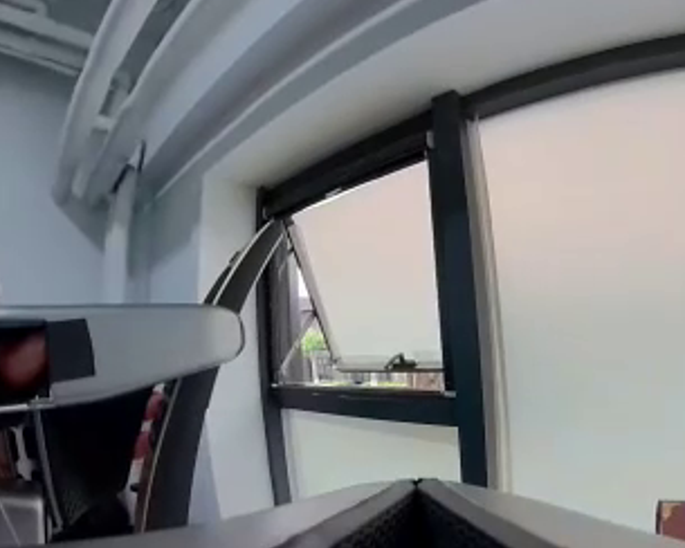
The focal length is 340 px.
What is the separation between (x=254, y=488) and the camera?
4.062 ft

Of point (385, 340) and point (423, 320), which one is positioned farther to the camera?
point (385, 340)

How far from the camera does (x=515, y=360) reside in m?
0.767

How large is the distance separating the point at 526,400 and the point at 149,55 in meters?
2.801

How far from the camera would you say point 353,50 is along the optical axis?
848 mm

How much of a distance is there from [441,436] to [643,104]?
3.486 feet

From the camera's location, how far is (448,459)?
0.854 meters

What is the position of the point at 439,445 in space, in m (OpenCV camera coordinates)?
(0.269, 0.503, 0.881)

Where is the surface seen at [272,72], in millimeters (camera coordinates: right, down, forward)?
(-256, -684, 1115)

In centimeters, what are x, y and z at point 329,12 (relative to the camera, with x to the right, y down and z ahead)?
(-7.1, -77.1, 90.5)

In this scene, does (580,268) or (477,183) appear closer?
(580,268)

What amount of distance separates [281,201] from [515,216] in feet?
3.102

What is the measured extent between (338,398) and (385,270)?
0.493 meters

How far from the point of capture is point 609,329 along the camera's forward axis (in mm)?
612

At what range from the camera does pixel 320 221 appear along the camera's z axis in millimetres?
1468

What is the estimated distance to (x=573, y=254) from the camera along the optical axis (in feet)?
2.283

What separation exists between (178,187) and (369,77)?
44.19 inches

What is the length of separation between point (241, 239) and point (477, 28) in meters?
1.137

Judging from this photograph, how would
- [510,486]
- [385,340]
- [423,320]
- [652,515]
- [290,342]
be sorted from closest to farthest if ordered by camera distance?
[652,515] → [510,486] → [423,320] → [385,340] → [290,342]

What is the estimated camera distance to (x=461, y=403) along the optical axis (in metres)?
0.768

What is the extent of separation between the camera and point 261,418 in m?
1.346

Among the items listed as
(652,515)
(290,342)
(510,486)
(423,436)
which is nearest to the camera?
(652,515)

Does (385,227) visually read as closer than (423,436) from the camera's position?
No
